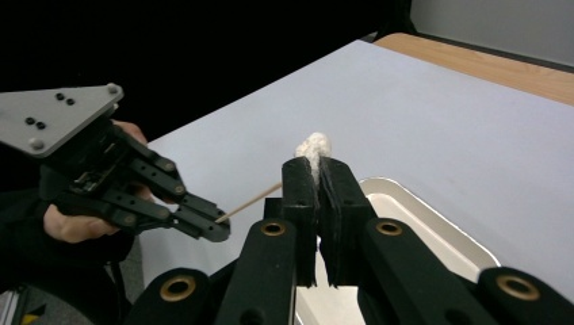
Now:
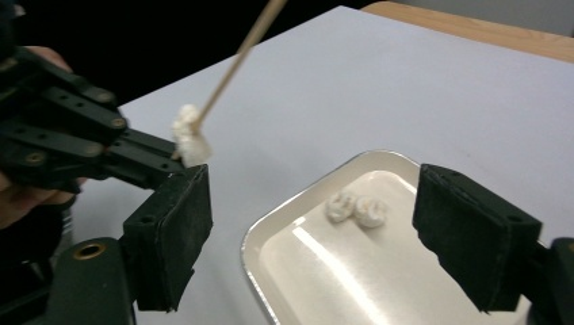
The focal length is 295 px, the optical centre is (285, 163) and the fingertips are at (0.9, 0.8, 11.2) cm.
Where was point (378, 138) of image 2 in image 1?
[379, 166]
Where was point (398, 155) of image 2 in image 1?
[393, 181]
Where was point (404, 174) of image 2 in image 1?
[397, 196]
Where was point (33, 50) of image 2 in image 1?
[122, 127]
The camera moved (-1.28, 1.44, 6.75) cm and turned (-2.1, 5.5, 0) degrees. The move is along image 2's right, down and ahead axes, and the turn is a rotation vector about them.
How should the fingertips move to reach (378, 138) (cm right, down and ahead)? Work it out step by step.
Same point in image 1: (379, 166)
Lens distortion: small
Corrected for the turn = (379, 166) rotated by (2.1, -5.5, 0) degrees = (349, 155)
Disparity in x = 349 − 378 = -29 px
Pixels from centre = 349 − 285 = 64 px
Depth = (focal length × move right − pixels from centre × move ahead) / disparity = (295 × (-1.28) − 64 × 6.75) / (-29) = (-377.6 − 432) / (-29) = -809.6 / (-29) = 27.9 cm
Right of the camera = (x − centre x) × depth / focal length = (378 − 285) × 27.9 / 295 = 8.8 cm
Down from the camera = (y − centre y) × depth / focal length = (138 − 163) × 27.9 / 295 = -2.4 cm
From the fingertips = (right, down, depth) − fingertips = (8.8, -2.4, 27.9) − (0.9, 0.8, 11.2) = (7.9, -3.2, 16.7) cm
Would the fingertips close on that exact spot? no
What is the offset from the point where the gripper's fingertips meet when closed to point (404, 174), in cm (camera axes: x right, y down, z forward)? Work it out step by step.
Same point in image 1: (397, 196)
Lens distortion: small
Corrected for the turn = (397, 196) rotated by (2.1, -5.5, 0) degrees = (365, 184)
Disparity in x = 365 − 404 = -39 px
Pixels from centre = 365 − 285 = 80 px
Depth = (focal length × move right − pixels from centre × move ahead) / disparity = (295 × (-1.28) − 80 × 6.75) / (-39) = (-377.6 − 540) / (-39) = -917.6 / (-39) = 23.5 cm
Right of the camera = (x − centre x) × depth / focal length = (404 − 285) × 23.5 / 295 = 9.5 cm
Down from the camera = (y − centre y) × depth / focal length = (174 − 163) × 23.5 / 295 = 0.9 cm
From the fingertips = (right, down, depth) − fingertips = (9.5, 0.9, 23.5) − (0.9, 0.8, 11.2) = (8.6, 0.1, 12.3) cm
Would the fingertips close on that exact spot? no
